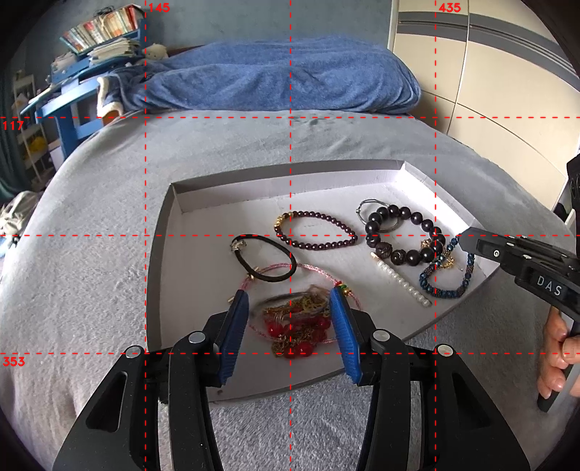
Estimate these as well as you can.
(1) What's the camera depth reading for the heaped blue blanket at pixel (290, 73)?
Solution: 0.691 metres
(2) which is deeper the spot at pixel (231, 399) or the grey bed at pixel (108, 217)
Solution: The grey bed at pixel (108, 217)
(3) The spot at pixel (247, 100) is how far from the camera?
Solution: 0.693 metres
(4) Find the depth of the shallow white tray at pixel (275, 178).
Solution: 0.226 metres
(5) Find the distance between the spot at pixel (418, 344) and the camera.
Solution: 0.125 metres
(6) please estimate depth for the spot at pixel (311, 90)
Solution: 0.719 metres
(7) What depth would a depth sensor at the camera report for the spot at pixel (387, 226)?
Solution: 0.213 metres
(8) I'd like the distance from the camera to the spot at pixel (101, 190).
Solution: 0.244 metres
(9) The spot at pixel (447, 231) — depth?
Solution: 0.215 metres
